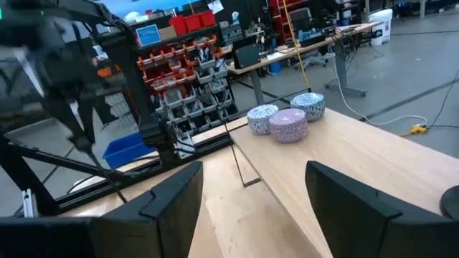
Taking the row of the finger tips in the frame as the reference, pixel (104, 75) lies above it.
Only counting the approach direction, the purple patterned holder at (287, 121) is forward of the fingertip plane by 25.6 cm.
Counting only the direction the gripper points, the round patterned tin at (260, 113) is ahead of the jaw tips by 31.9 cm.
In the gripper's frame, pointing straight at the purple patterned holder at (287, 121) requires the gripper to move down.
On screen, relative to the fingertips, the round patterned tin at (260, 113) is higher.
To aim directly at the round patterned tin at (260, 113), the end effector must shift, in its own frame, down.
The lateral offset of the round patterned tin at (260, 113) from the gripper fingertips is 4.2 cm to the right.
